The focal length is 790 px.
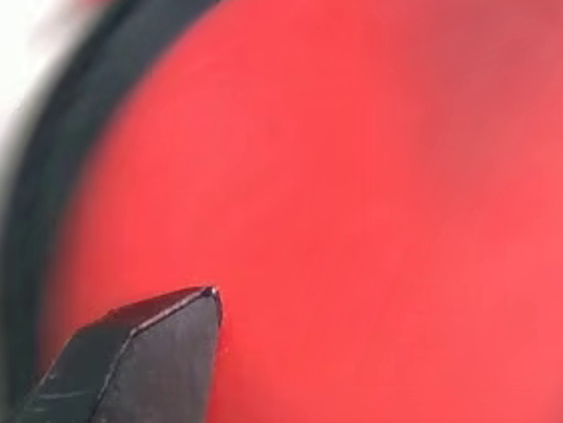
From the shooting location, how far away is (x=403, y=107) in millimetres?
121

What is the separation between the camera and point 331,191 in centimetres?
11.5

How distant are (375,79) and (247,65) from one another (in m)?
0.020

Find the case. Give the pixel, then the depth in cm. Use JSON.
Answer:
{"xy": [71, 113], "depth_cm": 12.1}

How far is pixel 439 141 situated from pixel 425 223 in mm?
14

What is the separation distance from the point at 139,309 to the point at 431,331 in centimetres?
3.9

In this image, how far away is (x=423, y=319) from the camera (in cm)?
10.6

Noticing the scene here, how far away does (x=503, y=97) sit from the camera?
4.72 inches

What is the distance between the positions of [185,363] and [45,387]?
20 millimetres

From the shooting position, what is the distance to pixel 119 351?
7.7 centimetres

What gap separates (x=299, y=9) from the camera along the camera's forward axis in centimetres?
12.8

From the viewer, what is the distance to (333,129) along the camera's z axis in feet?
0.393

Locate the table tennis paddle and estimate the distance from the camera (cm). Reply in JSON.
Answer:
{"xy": [509, 231], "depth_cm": 11.1}

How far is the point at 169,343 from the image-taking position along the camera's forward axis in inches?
3.39

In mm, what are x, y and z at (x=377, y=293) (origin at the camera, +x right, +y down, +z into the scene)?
(13, 11, 108)

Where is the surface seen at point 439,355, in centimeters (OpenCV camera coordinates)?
(2.1, 1.9, 10.3)
